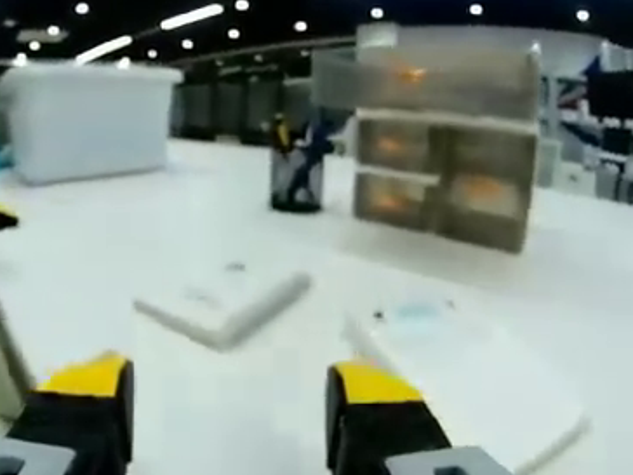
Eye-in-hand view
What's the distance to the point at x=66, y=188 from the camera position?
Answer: The point at x=66, y=188 sits 0.571 meters from the camera.
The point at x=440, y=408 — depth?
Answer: The point at x=440, y=408 has a depth from the camera of 0.149 meters.
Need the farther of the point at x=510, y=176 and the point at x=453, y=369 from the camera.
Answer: Ranking the point at x=510, y=176 and the point at x=453, y=369 by depth, the farther comes out as the point at x=510, y=176.
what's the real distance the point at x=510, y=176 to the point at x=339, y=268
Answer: Between the point at x=510, y=176 and the point at x=339, y=268, the distance is 0.212 meters.
